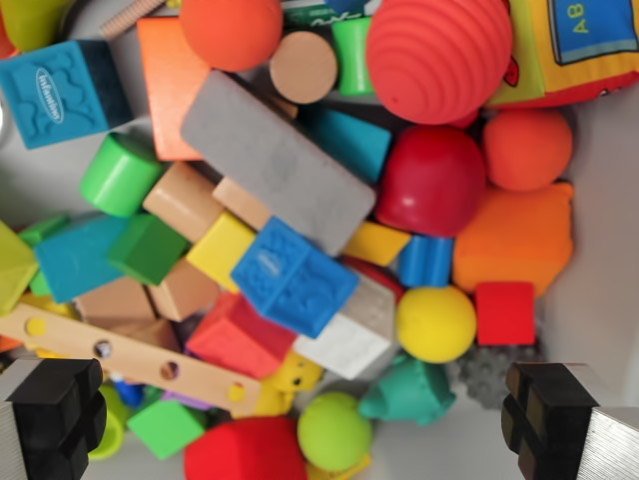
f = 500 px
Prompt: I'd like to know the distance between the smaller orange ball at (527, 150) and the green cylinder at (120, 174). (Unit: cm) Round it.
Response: 27cm

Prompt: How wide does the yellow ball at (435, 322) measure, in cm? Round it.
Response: 6cm

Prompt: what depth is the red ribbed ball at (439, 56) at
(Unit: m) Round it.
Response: 0.25m

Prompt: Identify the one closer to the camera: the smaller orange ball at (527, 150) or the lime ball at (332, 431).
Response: The smaller orange ball

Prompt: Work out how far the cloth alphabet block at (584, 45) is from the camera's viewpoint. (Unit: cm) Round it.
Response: 28cm

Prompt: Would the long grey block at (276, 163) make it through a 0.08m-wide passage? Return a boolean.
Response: True

